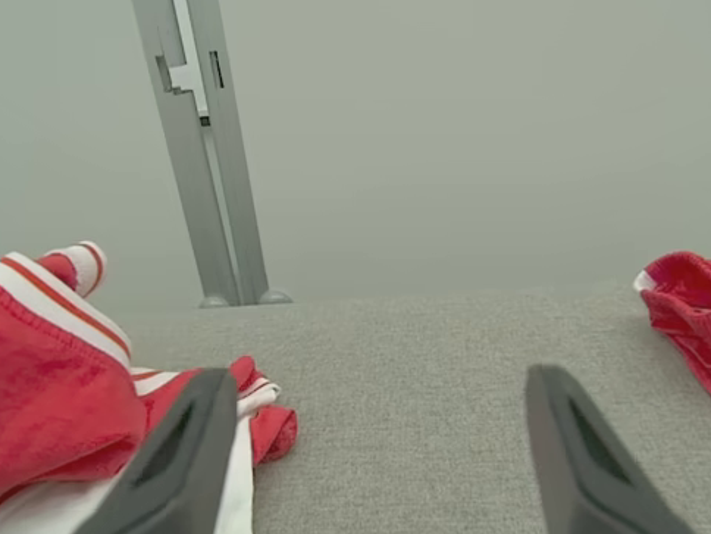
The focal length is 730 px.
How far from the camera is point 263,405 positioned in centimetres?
32.6

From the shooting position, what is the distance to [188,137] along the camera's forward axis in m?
0.769

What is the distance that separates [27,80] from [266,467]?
595 mm

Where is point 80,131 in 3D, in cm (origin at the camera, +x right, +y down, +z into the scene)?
(-28.7, -14.0, 77.0)

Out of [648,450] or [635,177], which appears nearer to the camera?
[648,450]

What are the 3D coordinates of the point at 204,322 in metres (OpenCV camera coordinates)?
(-0.100, 0.037, 0.480)

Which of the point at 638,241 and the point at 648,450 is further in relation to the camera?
the point at 638,241

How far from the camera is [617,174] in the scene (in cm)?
76.0

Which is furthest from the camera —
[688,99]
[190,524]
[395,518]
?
[688,99]

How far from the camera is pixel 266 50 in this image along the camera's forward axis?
731mm

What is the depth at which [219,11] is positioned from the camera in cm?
72.0

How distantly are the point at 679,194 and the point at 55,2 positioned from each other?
656 mm

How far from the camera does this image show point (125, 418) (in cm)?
25.8

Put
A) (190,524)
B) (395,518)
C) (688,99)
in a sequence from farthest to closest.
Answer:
(688,99) > (395,518) > (190,524)

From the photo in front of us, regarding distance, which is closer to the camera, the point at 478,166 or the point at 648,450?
the point at 648,450

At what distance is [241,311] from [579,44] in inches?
17.30

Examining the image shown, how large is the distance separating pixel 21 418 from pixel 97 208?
1.957 ft

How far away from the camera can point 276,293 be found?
834 mm

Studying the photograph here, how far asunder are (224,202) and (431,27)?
27.9 centimetres

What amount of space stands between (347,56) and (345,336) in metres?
0.383

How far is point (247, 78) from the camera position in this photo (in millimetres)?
742

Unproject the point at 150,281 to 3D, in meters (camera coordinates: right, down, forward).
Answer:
(-0.234, 0.018, 0.832)

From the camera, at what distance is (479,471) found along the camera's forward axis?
11.90 inches
